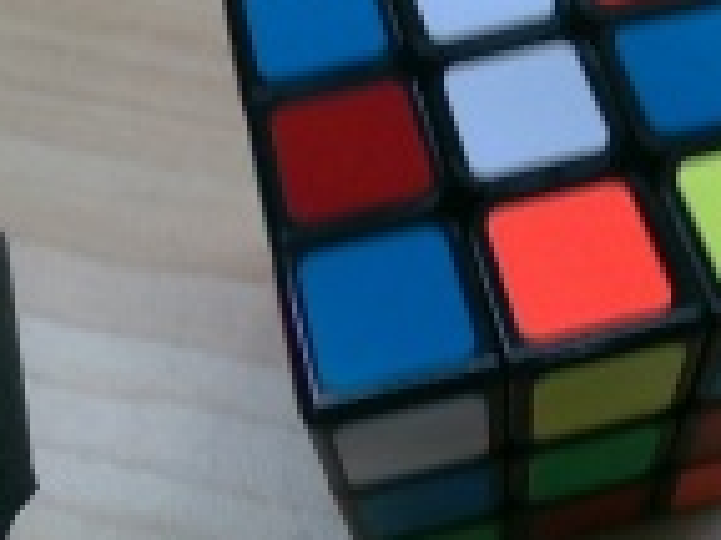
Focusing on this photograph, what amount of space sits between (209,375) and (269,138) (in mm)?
61

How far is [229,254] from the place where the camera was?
0.174m

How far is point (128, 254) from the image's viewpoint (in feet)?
0.580

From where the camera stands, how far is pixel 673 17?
11.4cm

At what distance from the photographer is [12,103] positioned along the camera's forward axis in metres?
0.196

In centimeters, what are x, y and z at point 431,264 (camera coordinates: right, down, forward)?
(0.7, -0.1, 10.3)

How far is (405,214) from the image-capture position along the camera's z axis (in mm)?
106

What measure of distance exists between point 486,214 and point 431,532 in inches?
1.71

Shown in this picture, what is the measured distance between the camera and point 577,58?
113 mm

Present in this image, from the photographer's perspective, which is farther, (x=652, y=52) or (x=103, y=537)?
(x=103, y=537)

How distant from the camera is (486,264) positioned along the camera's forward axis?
0.102 m

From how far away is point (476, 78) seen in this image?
113mm

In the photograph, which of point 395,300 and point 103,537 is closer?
point 395,300

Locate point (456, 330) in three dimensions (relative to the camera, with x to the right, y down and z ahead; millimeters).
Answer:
(9, 5, 99)

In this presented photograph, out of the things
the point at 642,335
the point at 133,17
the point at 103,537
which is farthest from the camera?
the point at 133,17

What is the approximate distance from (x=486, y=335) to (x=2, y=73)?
13.4cm

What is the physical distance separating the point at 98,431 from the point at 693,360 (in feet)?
0.303
